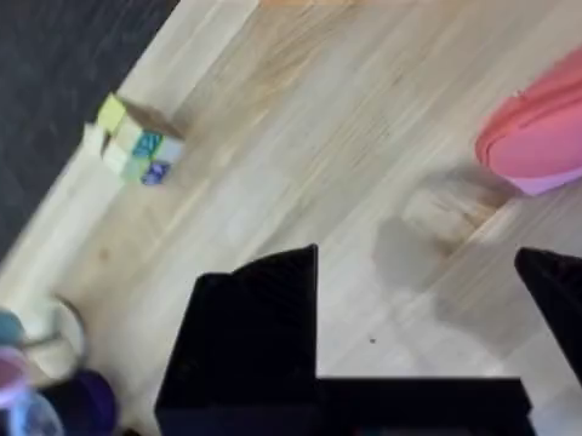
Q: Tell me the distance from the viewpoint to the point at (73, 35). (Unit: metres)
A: Somewhere near 1.488m.
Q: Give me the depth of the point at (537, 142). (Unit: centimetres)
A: I'd say 28.5cm.
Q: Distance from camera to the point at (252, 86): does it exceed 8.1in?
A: yes
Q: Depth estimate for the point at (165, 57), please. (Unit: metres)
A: Looks like 0.523m.
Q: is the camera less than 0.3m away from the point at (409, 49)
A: no
